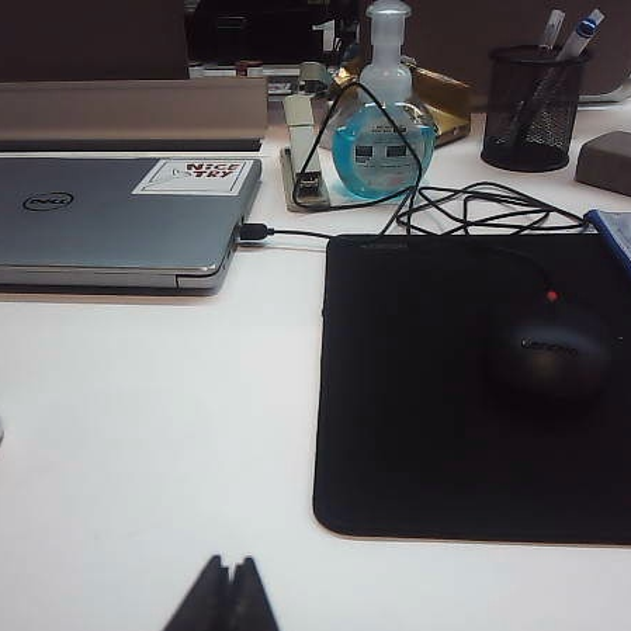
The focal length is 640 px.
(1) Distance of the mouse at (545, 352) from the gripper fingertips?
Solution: about 26.1 centimeters
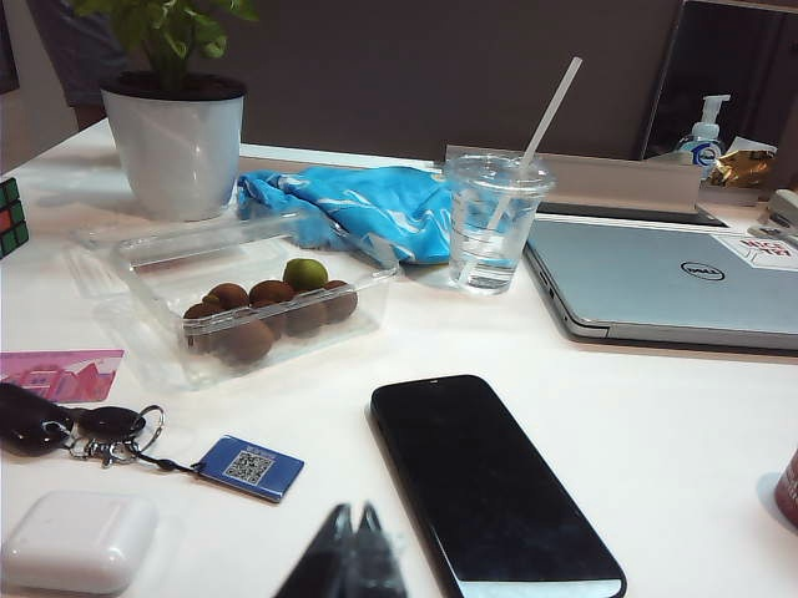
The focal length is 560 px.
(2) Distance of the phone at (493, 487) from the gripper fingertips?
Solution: about 21.9 centimeters
